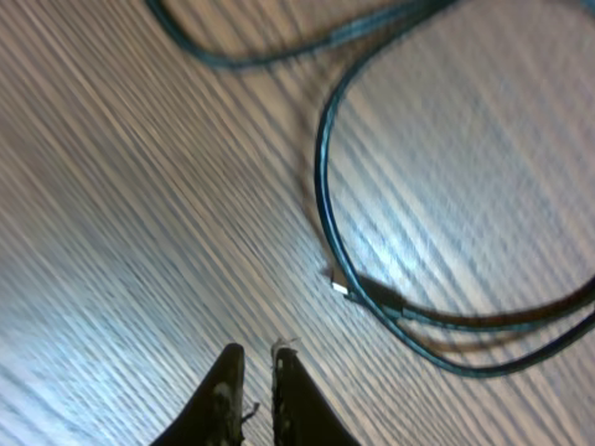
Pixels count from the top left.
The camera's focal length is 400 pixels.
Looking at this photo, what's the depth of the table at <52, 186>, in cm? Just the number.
14.2
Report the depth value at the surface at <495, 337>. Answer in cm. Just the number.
17.4
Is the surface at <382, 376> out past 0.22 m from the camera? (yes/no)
no
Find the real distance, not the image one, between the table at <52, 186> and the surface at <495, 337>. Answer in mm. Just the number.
186
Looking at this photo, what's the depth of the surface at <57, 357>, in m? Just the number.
0.151
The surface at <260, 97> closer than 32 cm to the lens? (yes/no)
yes
